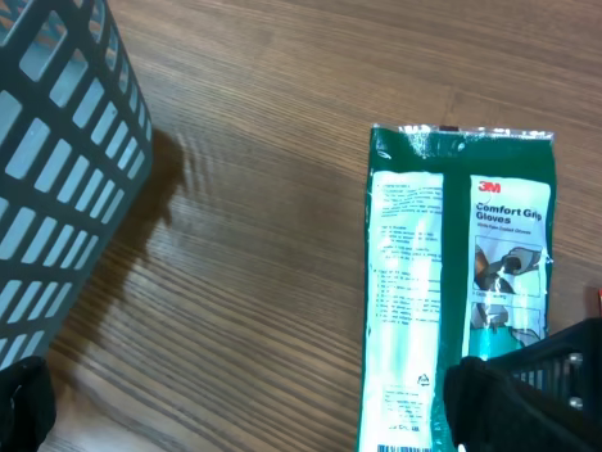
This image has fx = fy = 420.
end effector to the package seen at (461, 197) axial:
8.5 inches.
required lateral move for the package seen at (461, 197):
Right.
